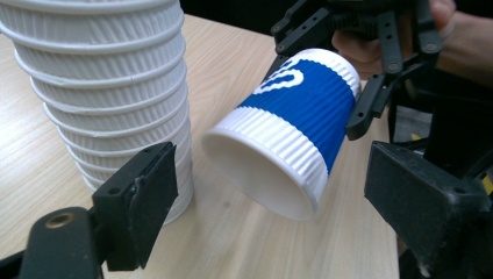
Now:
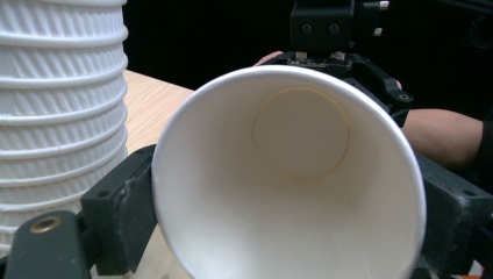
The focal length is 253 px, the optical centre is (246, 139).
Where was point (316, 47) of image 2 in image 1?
out of view
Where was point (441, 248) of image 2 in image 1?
on the gripper
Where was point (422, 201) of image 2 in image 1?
moved
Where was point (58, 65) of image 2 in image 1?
out of view
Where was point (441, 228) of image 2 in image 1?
on the gripper
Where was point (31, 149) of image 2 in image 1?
[108, 79]
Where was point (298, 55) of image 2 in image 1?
out of view
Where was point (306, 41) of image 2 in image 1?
out of view
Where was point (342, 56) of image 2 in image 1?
out of view
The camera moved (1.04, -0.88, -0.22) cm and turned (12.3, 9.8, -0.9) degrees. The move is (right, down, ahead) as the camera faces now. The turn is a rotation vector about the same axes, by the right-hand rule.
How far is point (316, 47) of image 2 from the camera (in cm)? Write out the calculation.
In image 1: out of view, so can't triangulate
Depth ≈ 18.9 cm
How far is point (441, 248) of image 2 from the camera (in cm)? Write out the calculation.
In image 1: it moves with the camera, so can't triangulate
Depth ≈ 5.7 cm
